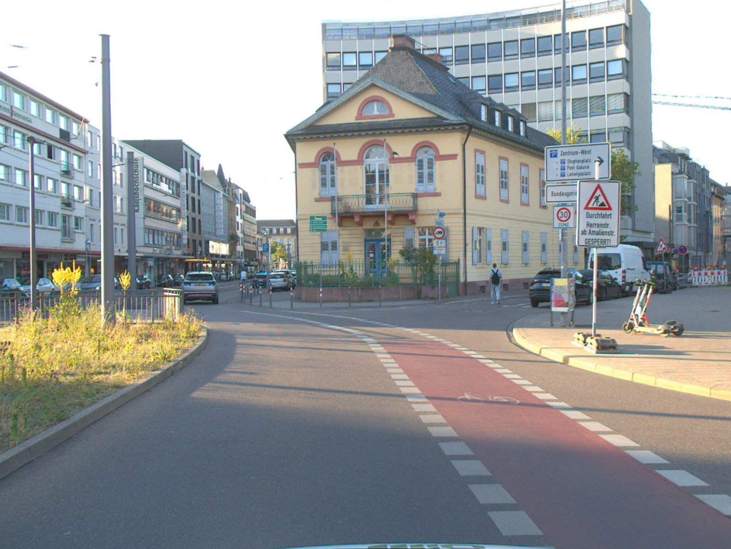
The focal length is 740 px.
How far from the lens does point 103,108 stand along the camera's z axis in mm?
16530

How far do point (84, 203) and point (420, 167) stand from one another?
44.4m

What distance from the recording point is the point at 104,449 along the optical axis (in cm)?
676

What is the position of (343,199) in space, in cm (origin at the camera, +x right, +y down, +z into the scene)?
(-121, -404, 4173)

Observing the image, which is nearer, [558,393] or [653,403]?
[653,403]

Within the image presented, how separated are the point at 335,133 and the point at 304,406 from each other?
111 feet

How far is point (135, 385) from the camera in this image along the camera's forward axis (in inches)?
390

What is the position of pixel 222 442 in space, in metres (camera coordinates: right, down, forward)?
(-1.35, 1.51, 7.03)

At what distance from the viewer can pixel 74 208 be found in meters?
70.0

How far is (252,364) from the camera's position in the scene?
13072 mm

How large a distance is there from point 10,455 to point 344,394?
15.2 feet

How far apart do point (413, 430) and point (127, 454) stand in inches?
109

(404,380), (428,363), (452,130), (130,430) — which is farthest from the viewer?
(452,130)

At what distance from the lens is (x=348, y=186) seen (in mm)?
41698

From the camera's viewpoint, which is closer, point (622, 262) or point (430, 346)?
point (430, 346)

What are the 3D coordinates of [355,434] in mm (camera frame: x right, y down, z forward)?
(-96, 1525, 7384)

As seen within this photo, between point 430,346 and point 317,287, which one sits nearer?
point 430,346

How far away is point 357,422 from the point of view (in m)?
8.06

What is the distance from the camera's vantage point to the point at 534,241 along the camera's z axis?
49.2 m

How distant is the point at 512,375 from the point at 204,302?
90.9 ft

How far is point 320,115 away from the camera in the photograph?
136ft

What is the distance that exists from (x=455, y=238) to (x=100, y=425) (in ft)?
110

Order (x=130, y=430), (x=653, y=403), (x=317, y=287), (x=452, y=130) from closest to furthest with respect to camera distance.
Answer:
(x=130, y=430), (x=653, y=403), (x=317, y=287), (x=452, y=130)
